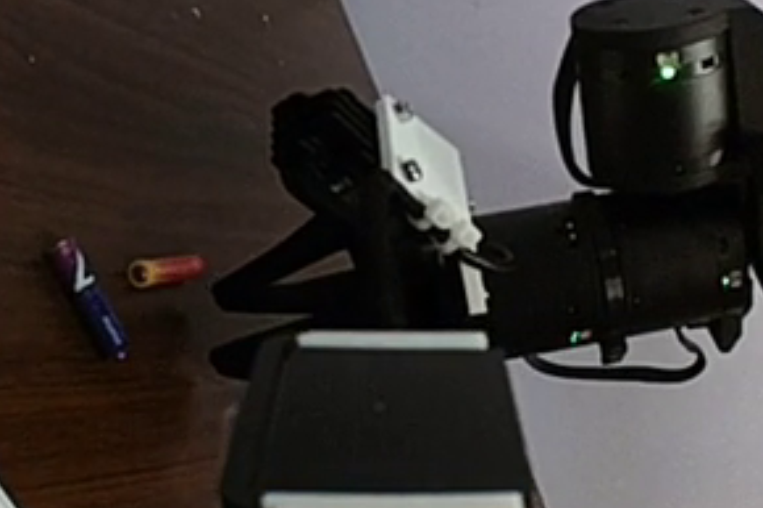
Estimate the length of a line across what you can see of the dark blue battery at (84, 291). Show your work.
Real span ≈ 4.4 cm
Endpoints: (58, 242), (121, 358)
Span in the image = √((121 - 58)² + (358 - 242)²) = 132 px
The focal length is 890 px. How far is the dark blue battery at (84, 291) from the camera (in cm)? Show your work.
Depth = focal length · real span / span in the image = 890 · 4.4 / 132 = 29.7 cm
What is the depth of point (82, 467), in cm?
25.2
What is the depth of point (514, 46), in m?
0.837
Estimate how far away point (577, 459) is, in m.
0.750
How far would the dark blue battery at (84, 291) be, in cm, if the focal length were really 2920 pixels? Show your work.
Depth = focal length · real span / span in the image = 2920 · 4.4 / 132 = 97.3 cm
